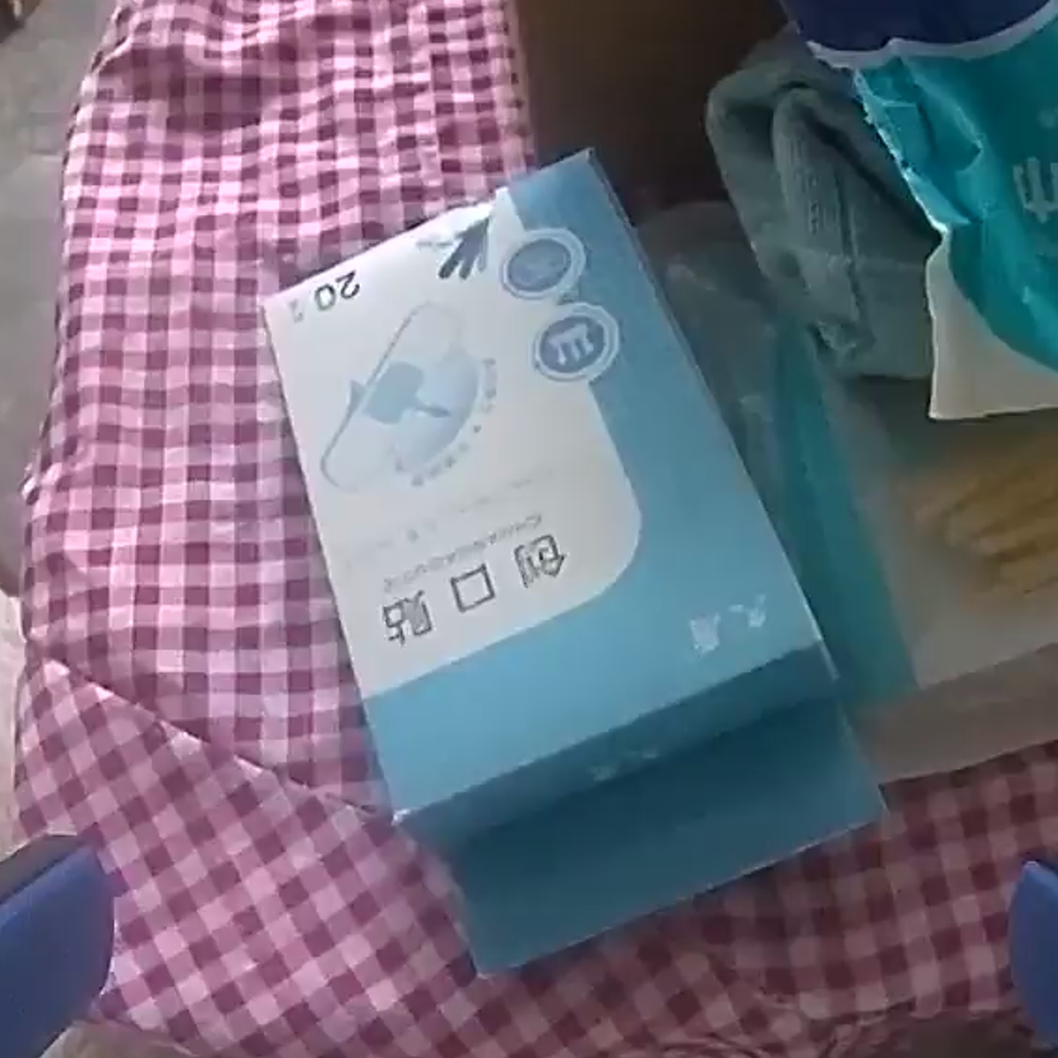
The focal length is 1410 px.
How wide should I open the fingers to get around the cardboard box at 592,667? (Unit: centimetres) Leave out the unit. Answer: 7
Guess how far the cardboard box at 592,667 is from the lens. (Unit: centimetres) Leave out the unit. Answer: 20
